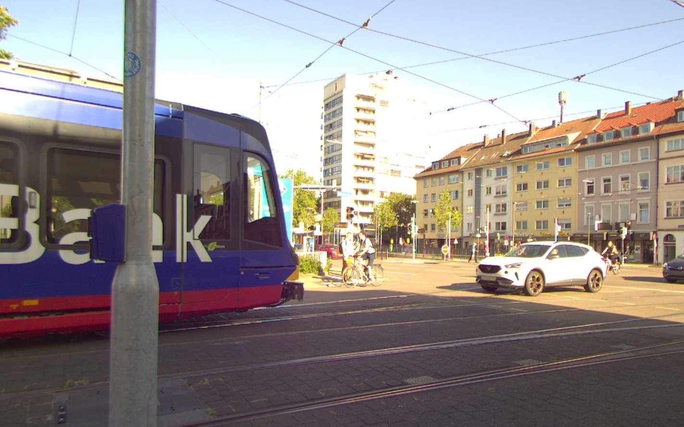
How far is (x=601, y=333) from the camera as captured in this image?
7.13 metres

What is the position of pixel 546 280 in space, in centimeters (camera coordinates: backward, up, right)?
(-1348, -185, 584)

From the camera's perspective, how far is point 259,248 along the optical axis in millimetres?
7567

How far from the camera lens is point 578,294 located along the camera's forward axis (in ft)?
41.1

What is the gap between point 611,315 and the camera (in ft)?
29.8

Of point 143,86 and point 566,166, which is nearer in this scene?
point 143,86

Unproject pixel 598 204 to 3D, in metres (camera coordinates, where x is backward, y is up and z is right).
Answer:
(-60.85, 0.99, 32.91)

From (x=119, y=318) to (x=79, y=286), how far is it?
65 centimetres

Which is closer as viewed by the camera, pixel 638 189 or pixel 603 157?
pixel 638 189

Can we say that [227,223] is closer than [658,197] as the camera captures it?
Yes

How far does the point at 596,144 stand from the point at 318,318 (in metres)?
63.7

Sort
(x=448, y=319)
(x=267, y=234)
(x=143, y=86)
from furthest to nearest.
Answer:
(x=448, y=319), (x=267, y=234), (x=143, y=86)

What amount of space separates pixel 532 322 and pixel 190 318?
5873 millimetres

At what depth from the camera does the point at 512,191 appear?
7263 cm

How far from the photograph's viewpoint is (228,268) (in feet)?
23.5

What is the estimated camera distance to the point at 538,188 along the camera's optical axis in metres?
68.7

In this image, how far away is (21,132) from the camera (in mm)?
5758

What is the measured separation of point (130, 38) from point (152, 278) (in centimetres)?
545

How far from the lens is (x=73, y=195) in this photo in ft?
19.8

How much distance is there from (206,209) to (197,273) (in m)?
0.92

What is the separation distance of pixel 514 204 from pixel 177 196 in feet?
228

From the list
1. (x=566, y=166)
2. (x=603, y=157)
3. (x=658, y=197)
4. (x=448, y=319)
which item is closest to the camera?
(x=448, y=319)

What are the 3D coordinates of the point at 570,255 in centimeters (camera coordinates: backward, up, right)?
(-1400, -122, 677)
